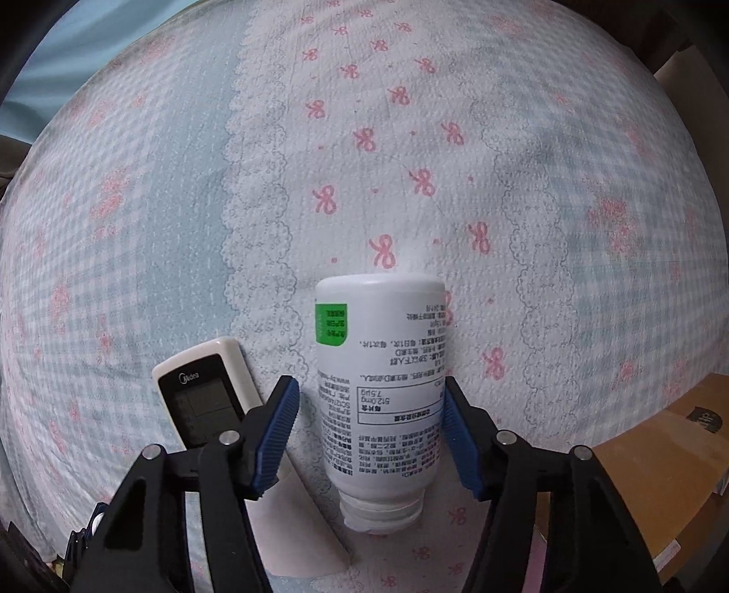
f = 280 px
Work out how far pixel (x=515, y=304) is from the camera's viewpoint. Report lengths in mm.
Approx. 122 mm.

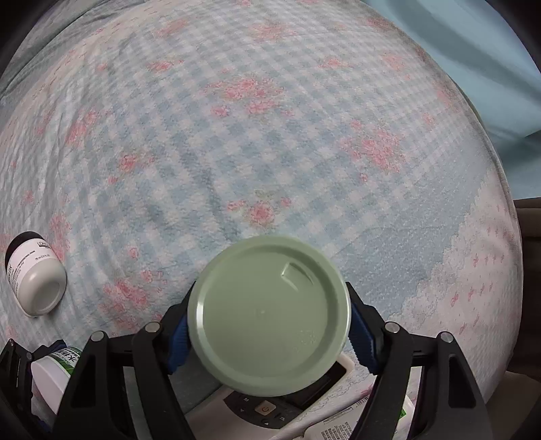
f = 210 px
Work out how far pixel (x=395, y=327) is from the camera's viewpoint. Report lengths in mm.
Approx. 70 mm.

